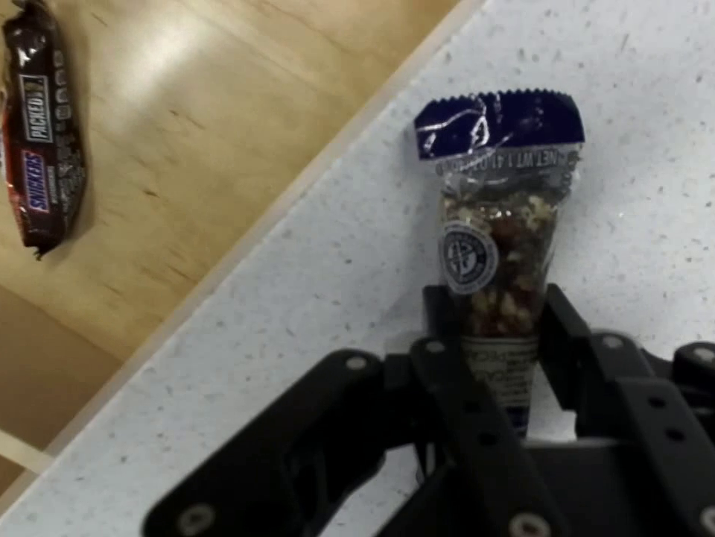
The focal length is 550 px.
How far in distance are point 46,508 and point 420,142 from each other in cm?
18.4

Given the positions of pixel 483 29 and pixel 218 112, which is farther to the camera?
pixel 218 112

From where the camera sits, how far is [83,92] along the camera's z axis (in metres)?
0.295

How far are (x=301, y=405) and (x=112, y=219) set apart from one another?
0.256 meters

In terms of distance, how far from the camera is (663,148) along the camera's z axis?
0.573ft

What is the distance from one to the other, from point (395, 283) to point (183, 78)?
0.605 ft

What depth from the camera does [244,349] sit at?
7.44 inches

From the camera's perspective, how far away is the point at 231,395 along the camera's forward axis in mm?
195

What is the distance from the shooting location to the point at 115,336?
13.65 inches

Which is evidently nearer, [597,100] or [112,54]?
[597,100]

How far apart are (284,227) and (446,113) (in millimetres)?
63

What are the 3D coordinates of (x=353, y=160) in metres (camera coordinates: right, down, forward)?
(-0.001, -0.033, 0.167)

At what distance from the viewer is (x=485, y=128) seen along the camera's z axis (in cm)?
13.6

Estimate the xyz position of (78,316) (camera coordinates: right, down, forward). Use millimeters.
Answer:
(-168, 29, 341)

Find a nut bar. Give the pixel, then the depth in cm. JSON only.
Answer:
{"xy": [504, 230], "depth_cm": 13.8}

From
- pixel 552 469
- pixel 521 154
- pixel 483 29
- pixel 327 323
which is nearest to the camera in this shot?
pixel 552 469

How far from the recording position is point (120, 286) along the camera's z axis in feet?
1.105

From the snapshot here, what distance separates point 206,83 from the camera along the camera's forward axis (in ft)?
0.973
